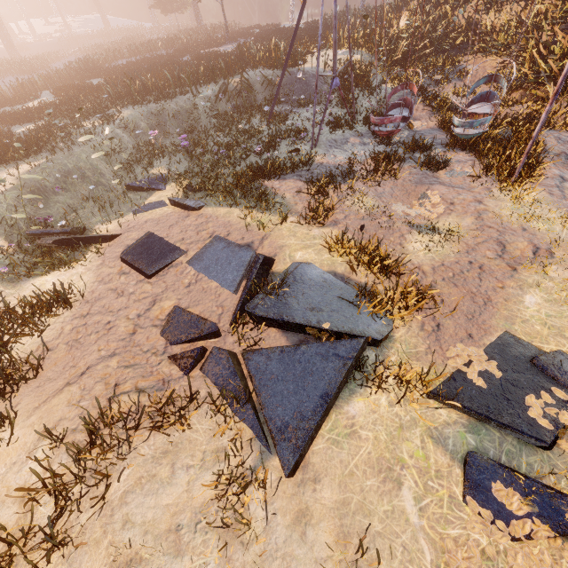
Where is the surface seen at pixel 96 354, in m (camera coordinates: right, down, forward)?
(-3.22, 1.21, 4.87)

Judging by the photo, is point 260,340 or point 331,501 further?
point 260,340

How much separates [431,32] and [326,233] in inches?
697

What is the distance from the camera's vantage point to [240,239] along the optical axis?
6.89 metres

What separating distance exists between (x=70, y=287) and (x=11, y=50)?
195 feet

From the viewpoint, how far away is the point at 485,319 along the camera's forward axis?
4.55 meters

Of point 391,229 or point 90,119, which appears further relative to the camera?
point 90,119

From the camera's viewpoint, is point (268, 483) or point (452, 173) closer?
point (268, 483)

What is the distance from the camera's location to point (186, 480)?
3.40 meters

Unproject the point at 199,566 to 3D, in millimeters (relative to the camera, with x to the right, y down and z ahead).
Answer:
(-858, 2862, 2875)

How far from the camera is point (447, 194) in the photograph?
7242mm

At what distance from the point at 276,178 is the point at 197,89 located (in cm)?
884

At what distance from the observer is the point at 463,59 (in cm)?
1420

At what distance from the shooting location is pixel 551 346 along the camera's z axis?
4105 millimetres

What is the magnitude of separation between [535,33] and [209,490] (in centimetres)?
1873

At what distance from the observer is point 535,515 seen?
283 centimetres

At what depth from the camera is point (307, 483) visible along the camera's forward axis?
11.0 feet

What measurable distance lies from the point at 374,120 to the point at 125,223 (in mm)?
8460

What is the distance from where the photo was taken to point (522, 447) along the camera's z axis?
3.32 meters

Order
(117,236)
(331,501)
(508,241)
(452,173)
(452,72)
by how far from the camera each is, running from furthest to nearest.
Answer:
(452,72)
(452,173)
(117,236)
(508,241)
(331,501)

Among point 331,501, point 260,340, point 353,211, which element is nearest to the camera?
point 331,501

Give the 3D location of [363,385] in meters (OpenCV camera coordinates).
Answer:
(1.10, 1.40, 3.92)

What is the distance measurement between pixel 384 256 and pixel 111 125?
12.7 meters
